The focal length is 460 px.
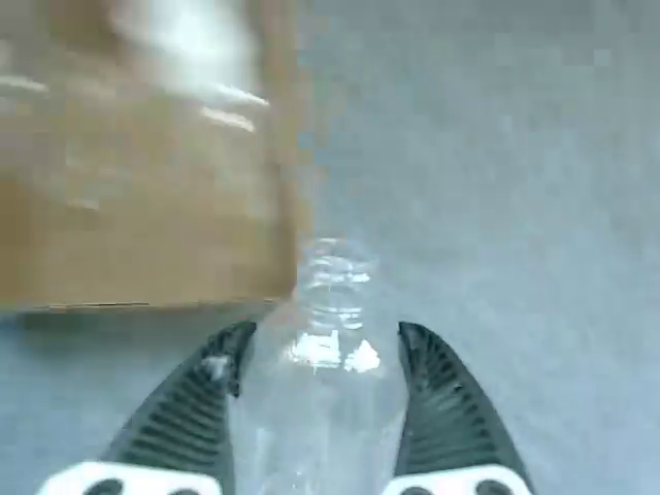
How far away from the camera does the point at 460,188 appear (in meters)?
0.265

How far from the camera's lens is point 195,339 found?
24.1cm

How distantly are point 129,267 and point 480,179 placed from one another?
0.647 feet

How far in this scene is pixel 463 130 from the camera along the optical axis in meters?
0.270

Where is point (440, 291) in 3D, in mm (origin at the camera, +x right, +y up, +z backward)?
(54, -24, -255)

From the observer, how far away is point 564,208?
269 mm

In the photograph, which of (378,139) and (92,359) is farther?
(378,139)

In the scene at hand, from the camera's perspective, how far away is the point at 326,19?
272 mm

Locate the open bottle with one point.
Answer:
[328, 352]

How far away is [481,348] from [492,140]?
0.119 m

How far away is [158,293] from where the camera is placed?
0.241 metres

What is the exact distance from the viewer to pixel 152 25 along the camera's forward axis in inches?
10.07

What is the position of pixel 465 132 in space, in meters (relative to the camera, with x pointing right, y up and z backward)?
(0.071, 0.067, -0.270)

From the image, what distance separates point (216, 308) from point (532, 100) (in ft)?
0.714

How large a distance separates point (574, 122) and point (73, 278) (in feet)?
0.958

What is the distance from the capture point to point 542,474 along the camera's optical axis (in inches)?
9.55

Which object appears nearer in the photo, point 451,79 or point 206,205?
point 206,205
